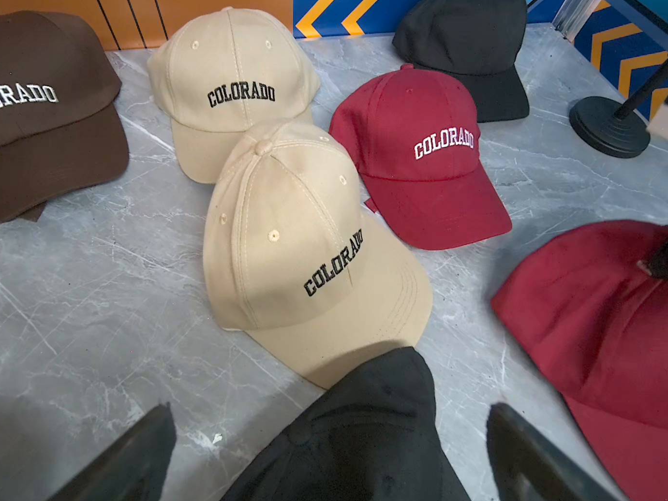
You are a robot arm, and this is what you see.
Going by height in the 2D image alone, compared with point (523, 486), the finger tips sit higher.
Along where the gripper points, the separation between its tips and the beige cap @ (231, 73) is 343 millimetres.
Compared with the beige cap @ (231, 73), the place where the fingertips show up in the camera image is lower.
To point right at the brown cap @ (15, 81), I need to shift 313 millimetres to the left and 72 millimetres up.
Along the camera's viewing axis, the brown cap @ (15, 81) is 319 millimetres out.
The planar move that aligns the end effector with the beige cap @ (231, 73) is 114 millimetres to the left and 77 millimetres up.
